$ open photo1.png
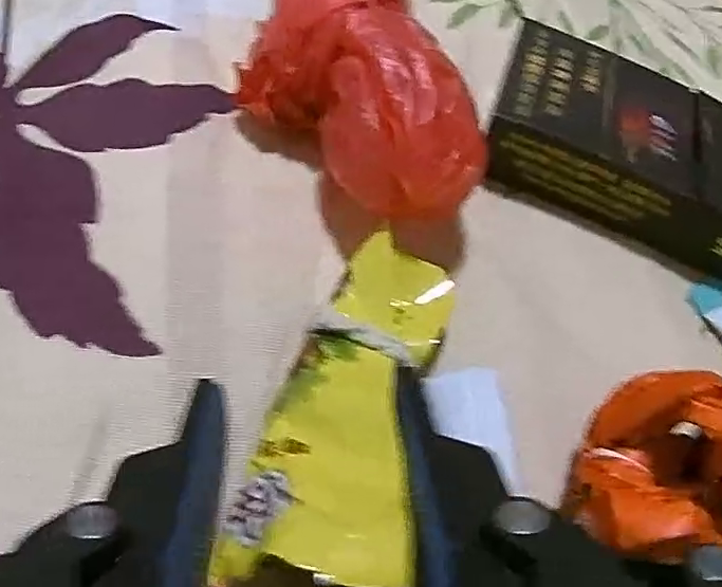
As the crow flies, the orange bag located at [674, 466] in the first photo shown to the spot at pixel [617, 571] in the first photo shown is 4.5 centimetres.
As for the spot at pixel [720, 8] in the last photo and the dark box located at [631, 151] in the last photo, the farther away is the spot at pixel [720, 8] in the last photo.
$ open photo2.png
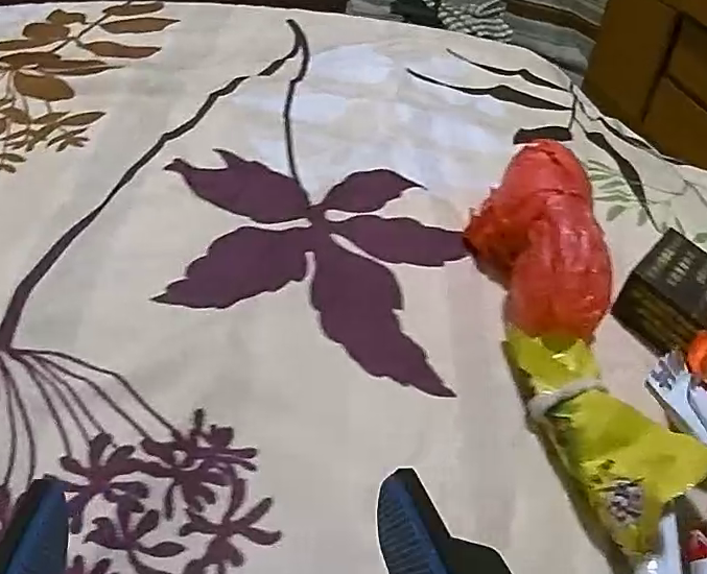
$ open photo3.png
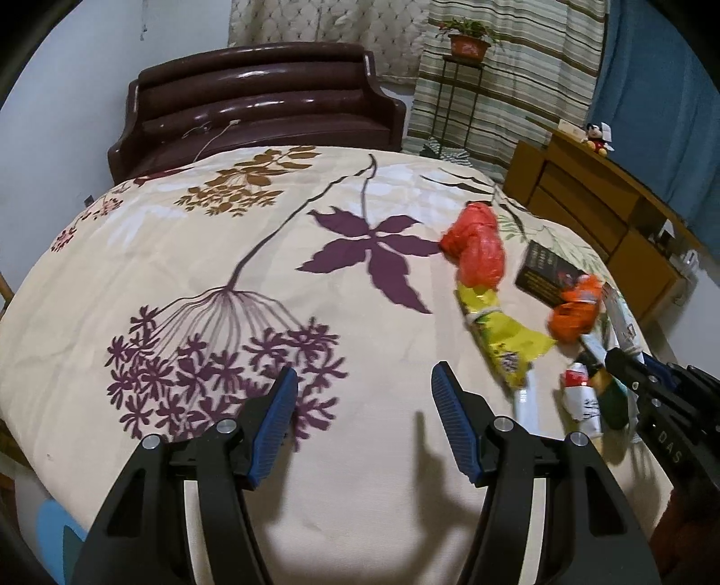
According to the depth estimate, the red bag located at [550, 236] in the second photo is 21.7 centimetres from the camera.
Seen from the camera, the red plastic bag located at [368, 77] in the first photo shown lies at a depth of 13.8 centimetres.
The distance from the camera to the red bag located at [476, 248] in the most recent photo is 19.1 centimetres.
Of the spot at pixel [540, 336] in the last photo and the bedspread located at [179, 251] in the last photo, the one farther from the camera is the bedspread located at [179, 251] in the last photo.
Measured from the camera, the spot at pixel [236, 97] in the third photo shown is 140.7 centimetres away.
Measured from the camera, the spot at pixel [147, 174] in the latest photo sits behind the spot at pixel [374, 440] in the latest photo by 88.7 centimetres.
